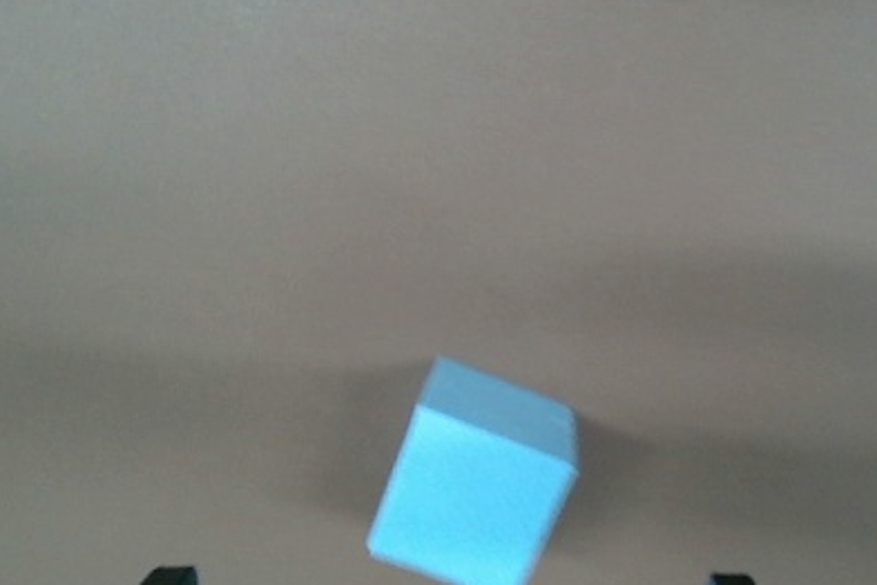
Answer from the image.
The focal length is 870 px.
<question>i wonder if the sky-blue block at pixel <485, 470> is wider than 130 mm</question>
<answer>nope</answer>
